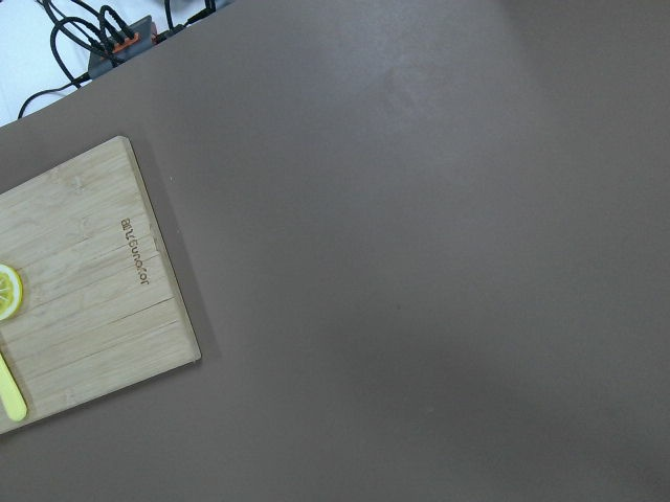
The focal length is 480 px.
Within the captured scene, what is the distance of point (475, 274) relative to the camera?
0.425 meters

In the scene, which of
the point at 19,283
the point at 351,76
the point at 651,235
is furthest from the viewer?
the point at 19,283

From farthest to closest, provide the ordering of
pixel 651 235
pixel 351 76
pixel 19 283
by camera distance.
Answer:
pixel 19 283 → pixel 351 76 → pixel 651 235

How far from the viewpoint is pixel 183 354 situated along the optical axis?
0.463 meters

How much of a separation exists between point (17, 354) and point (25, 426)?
0.269 ft

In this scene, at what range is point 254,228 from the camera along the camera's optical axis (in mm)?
471

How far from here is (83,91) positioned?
1.691ft

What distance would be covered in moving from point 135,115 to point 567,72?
16.42 inches

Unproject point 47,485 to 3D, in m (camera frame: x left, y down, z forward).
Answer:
(0.304, 0.249, 0.507)

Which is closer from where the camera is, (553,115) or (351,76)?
(553,115)

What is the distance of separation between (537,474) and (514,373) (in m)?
0.085

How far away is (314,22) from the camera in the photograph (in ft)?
1.532

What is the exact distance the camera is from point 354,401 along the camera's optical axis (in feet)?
1.453

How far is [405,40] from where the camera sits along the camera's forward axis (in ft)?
1.468

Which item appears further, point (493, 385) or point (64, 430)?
point (64, 430)

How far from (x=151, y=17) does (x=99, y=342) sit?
410 mm

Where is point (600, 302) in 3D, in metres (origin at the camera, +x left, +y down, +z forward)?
(-0.220, 0.044, 0.403)

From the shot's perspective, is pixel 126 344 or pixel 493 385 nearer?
pixel 493 385

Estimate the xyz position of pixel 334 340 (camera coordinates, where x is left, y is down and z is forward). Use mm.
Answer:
(2, 85, 449)

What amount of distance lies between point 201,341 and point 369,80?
299 millimetres

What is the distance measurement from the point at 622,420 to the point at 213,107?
1.527 feet

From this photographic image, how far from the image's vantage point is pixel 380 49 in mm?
452

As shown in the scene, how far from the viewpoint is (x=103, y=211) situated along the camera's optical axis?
488 millimetres
